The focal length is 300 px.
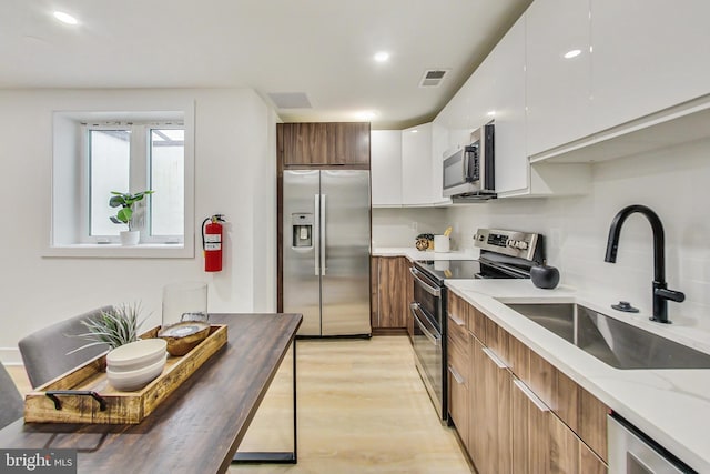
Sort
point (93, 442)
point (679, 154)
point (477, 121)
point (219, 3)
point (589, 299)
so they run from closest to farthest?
point (93, 442)
point (679, 154)
point (589, 299)
point (219, 3)
point (477, 121)

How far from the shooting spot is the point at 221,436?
654 millimetres

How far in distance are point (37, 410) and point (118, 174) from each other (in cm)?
297

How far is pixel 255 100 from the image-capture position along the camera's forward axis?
2.84 metres

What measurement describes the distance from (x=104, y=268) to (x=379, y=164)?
300 centimetres

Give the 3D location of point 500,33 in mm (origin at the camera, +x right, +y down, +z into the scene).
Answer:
(972, -1352, 2012)

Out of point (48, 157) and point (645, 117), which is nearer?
point (645, 117)

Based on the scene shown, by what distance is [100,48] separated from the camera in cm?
215

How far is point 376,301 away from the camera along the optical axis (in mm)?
3439

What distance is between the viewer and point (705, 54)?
756 millimetres

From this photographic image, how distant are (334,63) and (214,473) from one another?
8.35 feet

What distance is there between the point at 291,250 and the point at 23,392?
2.35 metres

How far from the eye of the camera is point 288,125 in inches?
134

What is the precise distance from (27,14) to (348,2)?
1.95 metres

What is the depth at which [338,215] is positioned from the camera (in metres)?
3.31

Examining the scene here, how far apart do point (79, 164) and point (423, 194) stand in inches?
141

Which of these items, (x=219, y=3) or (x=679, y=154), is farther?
(x=219, y=3)

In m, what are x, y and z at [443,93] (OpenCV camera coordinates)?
(0.85, -1.39, 2.93)

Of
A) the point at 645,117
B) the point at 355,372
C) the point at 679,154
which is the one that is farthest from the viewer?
the point at 355,372

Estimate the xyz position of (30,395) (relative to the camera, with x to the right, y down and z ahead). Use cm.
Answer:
(-77, 38, 72)

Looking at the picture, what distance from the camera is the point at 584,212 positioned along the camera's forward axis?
1584 millimetres

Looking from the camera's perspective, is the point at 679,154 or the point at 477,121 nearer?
the point at 679,154

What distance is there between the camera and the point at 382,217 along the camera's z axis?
404 cm
